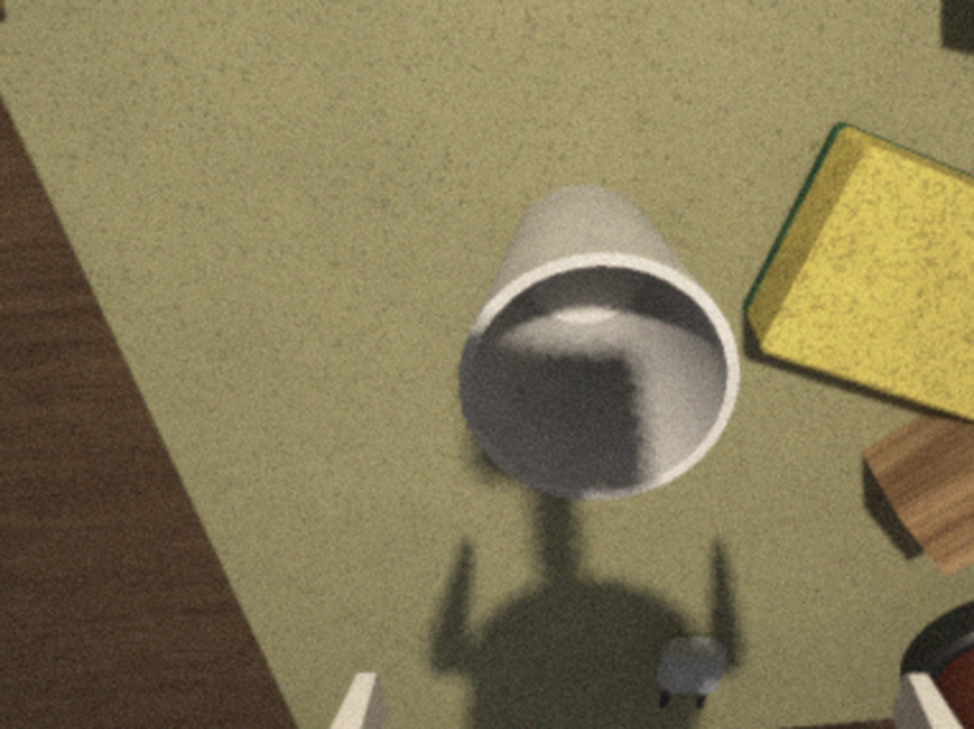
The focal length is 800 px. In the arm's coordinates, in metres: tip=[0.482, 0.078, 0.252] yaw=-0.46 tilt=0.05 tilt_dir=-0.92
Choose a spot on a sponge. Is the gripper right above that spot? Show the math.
Sponge: at (934, 281)
Going straight down, the gripper lands at: (587, 268)
Offset right in the image ~ 0.108 m
Offset up in the image ~ 0.007 m
Image right, in the arm's axes = (cos(yaw), sin(yaw)) = (cos(-0.46), sin(-0.46)) = (0.896, -0.444)
Image up, in the arm's axes = (-sin(yaw), cos(yaw)) = (0.444, 0.896)
Move = offset right * image right + offset up * image up = 0.108 * (0.896, -0.444) + 0.007 * (0.444, 0.896) = (0.100, -0.042) m
Goal = tip + move = (0.482, 0.078) + (0.100, -0.042) = (0.582, 0.036) m
Distance to move = sqrt(0.100**2 + (-0.042)**2) = 0.108 m
Lined up (within 0.02 m)? 0.108 >= 0.02, so no
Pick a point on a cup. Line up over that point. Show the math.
Cup: at (595, 353)
Going straight down, the gripper lands at: (587, 268)
Offset right in the image ~ 0.002 m
Offset up in the image ~ -0.022 m
Image right, in the arm's axes = (cos(yaw), sin(yaw)) = (cos(-0.46), sin(-0.46)) = (0.896, -0.444)
Image up, in the arm's axes = (-sin(yaw), cos(yaw)) = (0.444, 0.896)
Move = offset right * image right + offset up * image up = 0.002 * (0.896, -0.444) + (-0.022) * (0.444, 0.896) = (-0.008, -0.021) m
Goal = tip + move = (0.482, 0.078) + (-0.008, -0.021) = (0.474, 0.057) m
Distance to move = sqrt((-0.008)**2 + (-0.021)**2) = 0.022 m
Lined up already (within 0.02 m)? 0.022 >= 0.02, so no
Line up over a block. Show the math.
Block: at (952, 488)
Going straight down, the gripper lands at: (587, 268)
Offset right in the image ~ 0.133 m
Offset up in the image ~ -0.069 m
Image right, in the arm's axes = (cos(yaw), sin(yaw)) = (cos(-0.46), sin(-0.46)) = (0.896, -0.444)
Image up, in the arm's axes = (-sin(yaw), cos(yaw)) = (0.444, 0.896)
Move = offset right * image right + offset up * image up = 0.133 * (0.896, -0.444) + (-0.069) * (0.444, 0.896) = (0.089, -0.121) m
Goal = tip + move = (0.482, 0.078) + (0.089, -0.121) = (0.571, -0.043) m
Distance to move = sqrt(0.089**2 + (-0.121)**2) = 0.150 m
Lined up already (within 0.02 m)? 0.150 >= 0.02, so no
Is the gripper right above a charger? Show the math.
Charger: at (692, 669)
Going straight down, the gripper lands at: (587, 268)
Offset right in the image ~ 0.051 m
Offset up in the image ~ -0.195 m
Image right, in the arm's axes = (cos(yaw), sin(yaw)) = (cos(-0.46), sin(-0.46)) = (0.896, -0.444)
Image up, in the arm's axes = (-sin(yaw), cos(yaw)) = (0.444, 0.896)
Move = offset right * image right + offset up * image up = 0.051 * (0.896, -0.444) + (-0.195) * (0.444, 0.896) = (-0.041, -0.197) m
Goal = tip + move = (0.482, 0.078) + (-0.041, -0.197) = (0.441, -0.119) m
Distance to move = sqrt((-0.041)**2 + (-0.197)**2) = 0.201 m
Lined up (within 0.02 m)? 0.201 >= 0.02, so no
